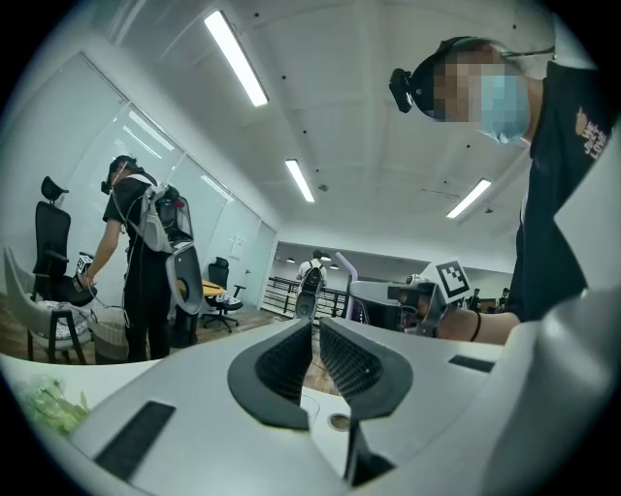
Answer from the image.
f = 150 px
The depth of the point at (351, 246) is 3.9 m.
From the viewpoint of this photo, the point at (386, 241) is 3.7 m away.
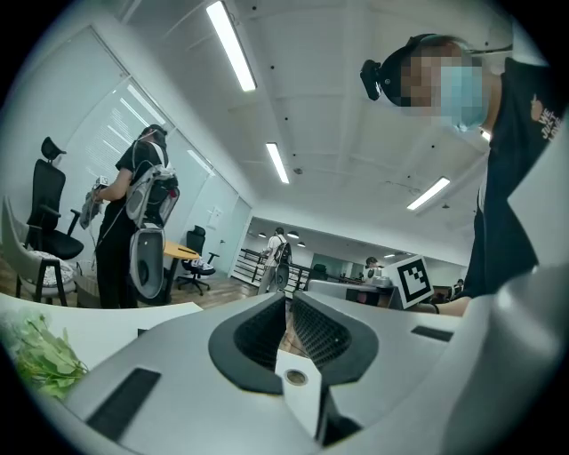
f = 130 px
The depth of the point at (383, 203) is 3.8 m.
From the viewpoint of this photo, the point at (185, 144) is 1.7 m away.
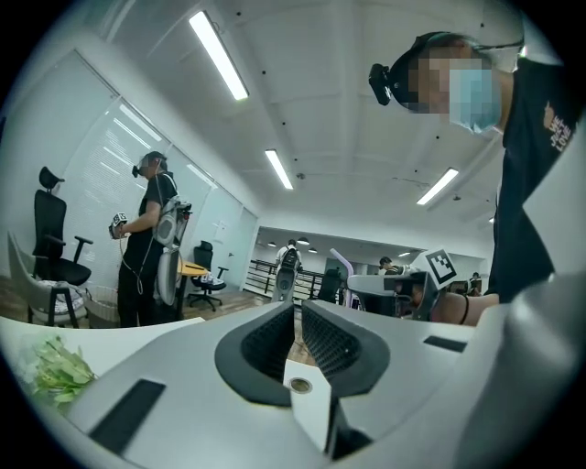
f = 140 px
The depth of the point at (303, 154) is 3.2 m.
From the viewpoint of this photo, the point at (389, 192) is 3.6 m away.
